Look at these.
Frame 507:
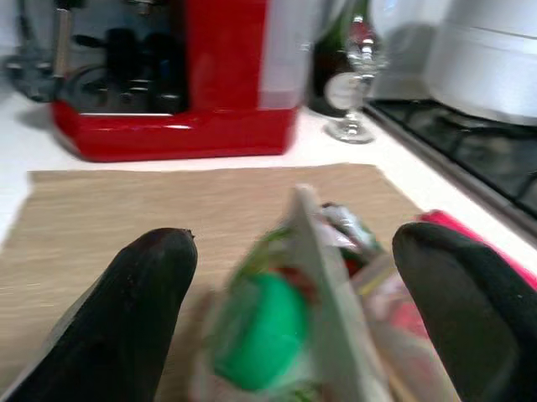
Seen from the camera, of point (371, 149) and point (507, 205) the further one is point (371, 149).
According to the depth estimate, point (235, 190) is 30.5cm from the camera.
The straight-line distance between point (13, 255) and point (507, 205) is 40.2cm.
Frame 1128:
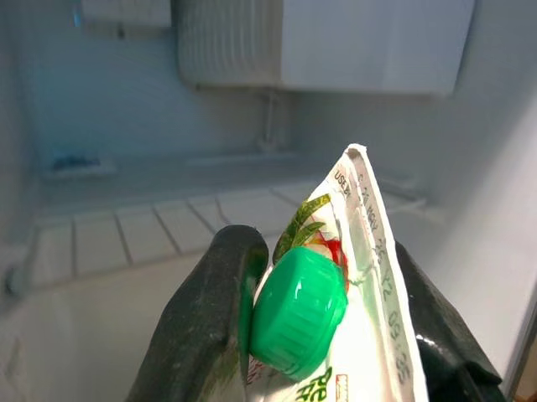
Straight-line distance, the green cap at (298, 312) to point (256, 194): 27.0cm.
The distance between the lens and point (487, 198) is 29.5cm.
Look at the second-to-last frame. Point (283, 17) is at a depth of 29.6cm.
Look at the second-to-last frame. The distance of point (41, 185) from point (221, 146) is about 15.8cm.
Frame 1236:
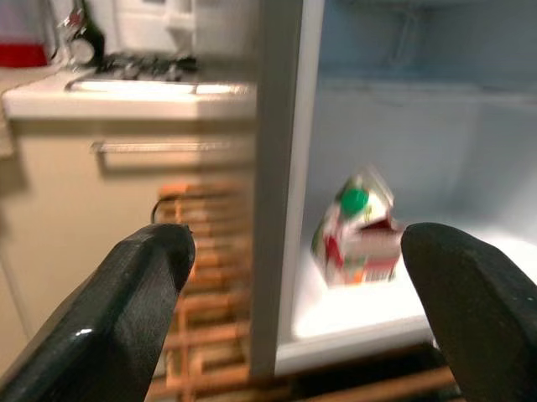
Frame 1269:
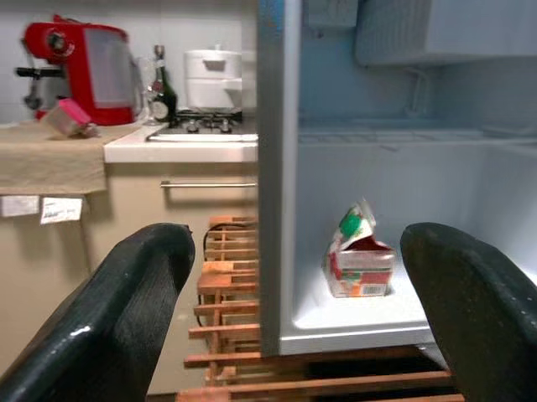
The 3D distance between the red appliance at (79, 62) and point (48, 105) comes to 19.4cm.
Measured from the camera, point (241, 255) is 61.6cm away.
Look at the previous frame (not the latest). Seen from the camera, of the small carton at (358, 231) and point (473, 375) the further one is the small carton at (358, 231).
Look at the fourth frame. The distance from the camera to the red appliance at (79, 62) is 93.3cm.
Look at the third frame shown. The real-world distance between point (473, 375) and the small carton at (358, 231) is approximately 24.4cm.
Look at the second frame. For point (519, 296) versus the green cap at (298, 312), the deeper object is point (519, 296).
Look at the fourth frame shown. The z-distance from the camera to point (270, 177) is 31.9cm.
